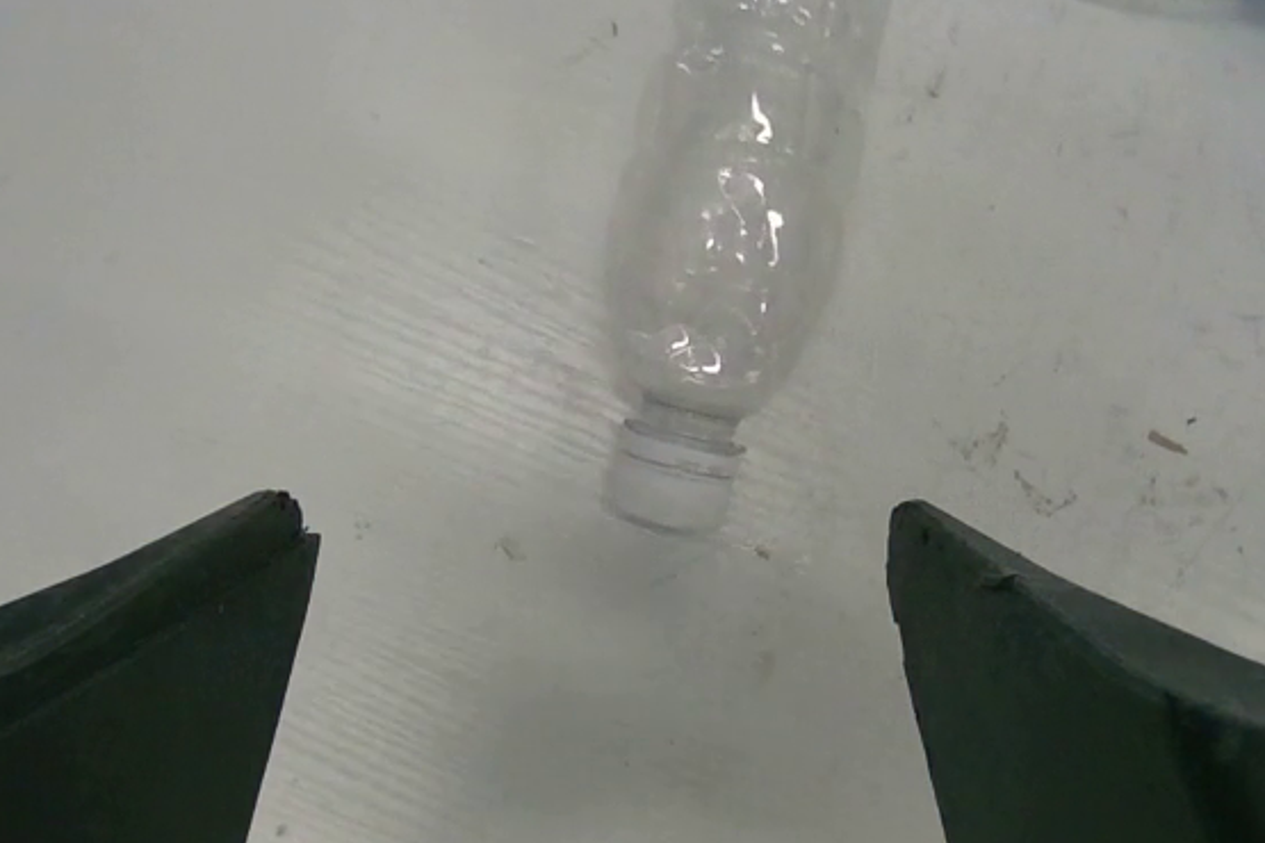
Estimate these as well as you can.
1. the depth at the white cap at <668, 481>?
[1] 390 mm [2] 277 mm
[2]
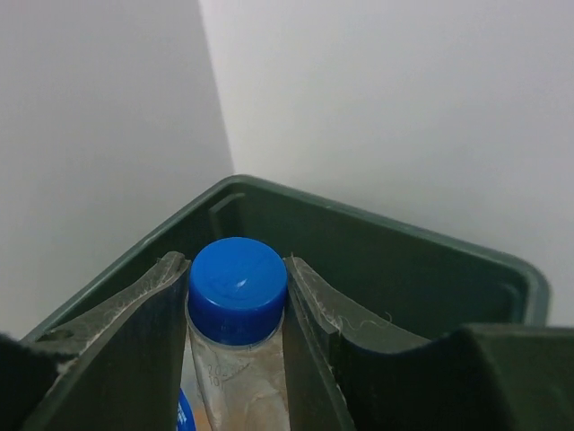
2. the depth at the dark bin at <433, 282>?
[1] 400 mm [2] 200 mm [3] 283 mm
[3]
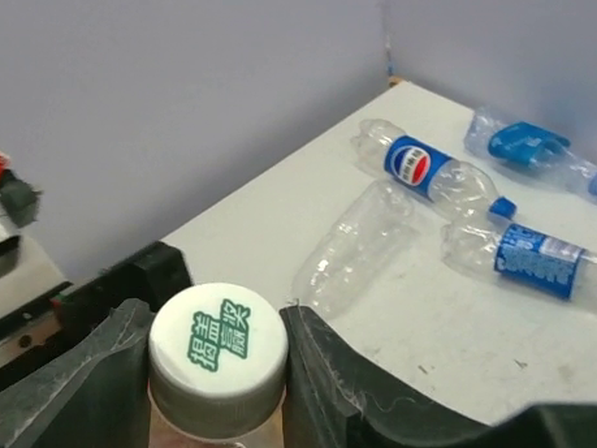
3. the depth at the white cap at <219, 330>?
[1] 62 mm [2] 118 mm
[2]
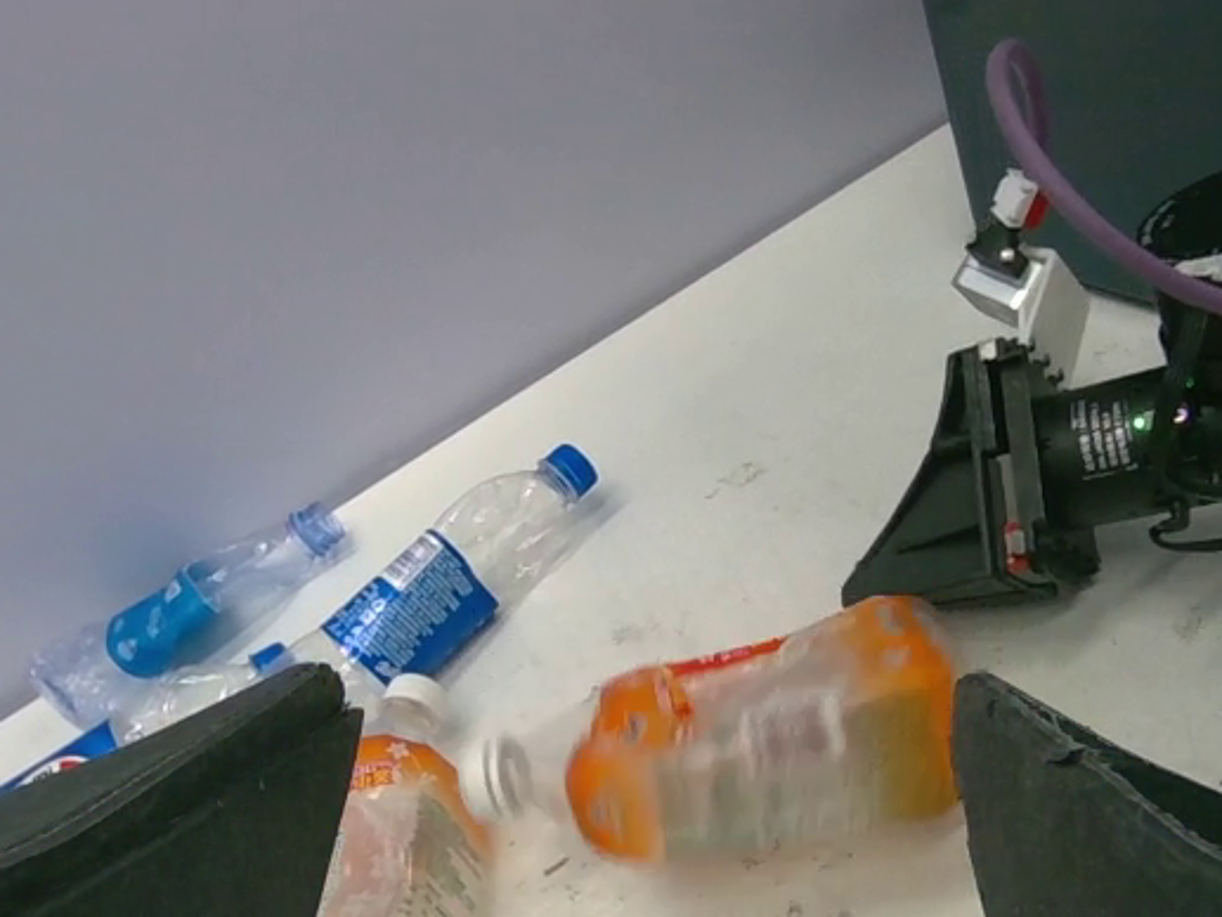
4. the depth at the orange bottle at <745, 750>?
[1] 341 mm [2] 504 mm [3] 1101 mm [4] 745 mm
[1]
